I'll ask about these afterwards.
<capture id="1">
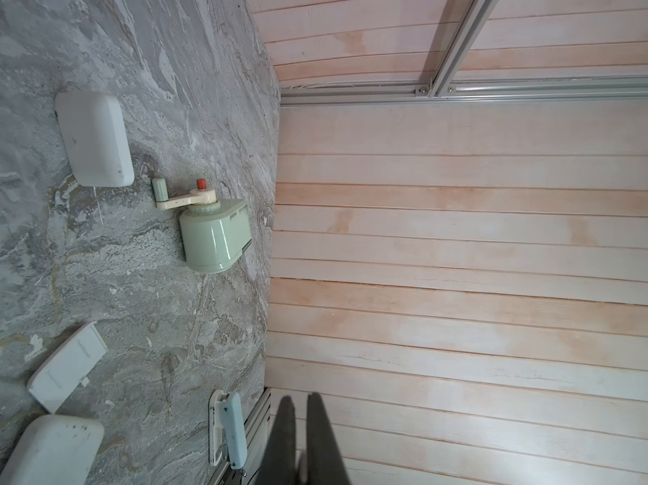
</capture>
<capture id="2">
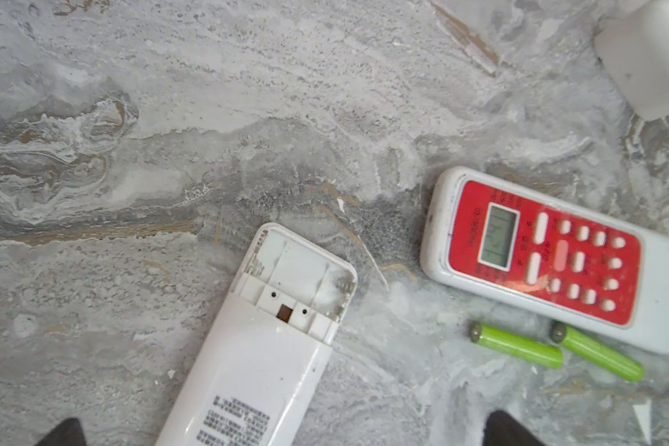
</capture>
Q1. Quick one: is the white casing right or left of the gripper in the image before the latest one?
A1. Left

